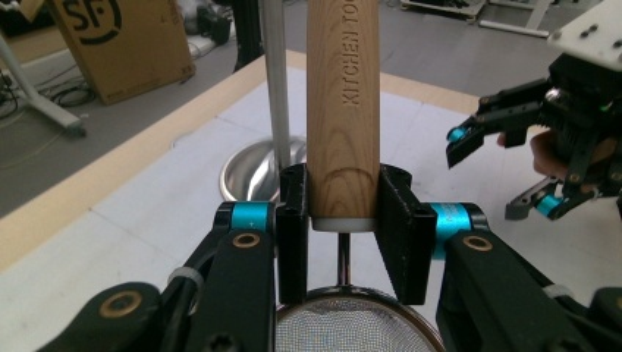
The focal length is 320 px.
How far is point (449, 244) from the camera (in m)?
0.069
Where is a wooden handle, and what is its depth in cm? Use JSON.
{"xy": [342, 27], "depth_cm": 8.3}
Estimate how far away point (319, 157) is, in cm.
8.5
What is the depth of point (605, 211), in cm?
35.1
